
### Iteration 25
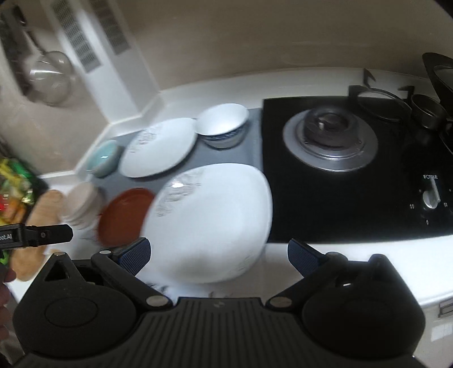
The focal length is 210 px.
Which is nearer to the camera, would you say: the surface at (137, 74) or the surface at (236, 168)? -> The surface at (236, 168)
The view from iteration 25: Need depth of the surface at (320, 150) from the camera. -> 362 mm

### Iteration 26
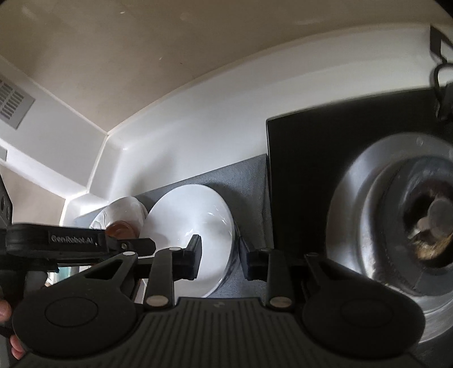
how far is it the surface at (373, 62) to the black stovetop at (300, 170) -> 217 mm

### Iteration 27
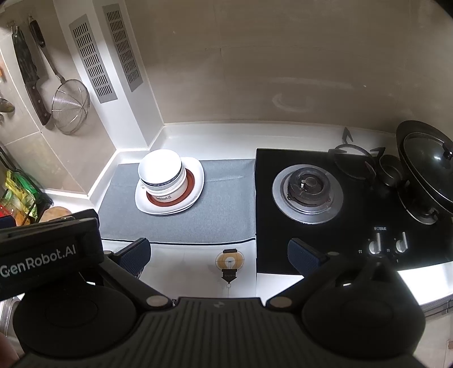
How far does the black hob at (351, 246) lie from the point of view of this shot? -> 439 mm
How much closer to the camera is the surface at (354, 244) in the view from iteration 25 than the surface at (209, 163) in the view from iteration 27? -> 422 mm
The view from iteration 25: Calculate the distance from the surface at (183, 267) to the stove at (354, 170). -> 335 mm
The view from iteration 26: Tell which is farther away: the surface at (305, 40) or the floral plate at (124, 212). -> The floral plate at (124, 212)
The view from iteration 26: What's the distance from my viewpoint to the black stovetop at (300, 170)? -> 217 mm
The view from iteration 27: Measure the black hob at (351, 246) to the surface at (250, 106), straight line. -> 534 mm
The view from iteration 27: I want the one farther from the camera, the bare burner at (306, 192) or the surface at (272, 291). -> The bare burner at (306, 192)
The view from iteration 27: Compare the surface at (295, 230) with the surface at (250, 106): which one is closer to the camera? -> The surface at (295, 230)
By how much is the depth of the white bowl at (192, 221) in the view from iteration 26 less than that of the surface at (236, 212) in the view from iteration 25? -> 142 mm
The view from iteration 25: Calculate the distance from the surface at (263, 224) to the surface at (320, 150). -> 193 mm
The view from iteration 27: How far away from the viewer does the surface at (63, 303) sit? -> 45 mm
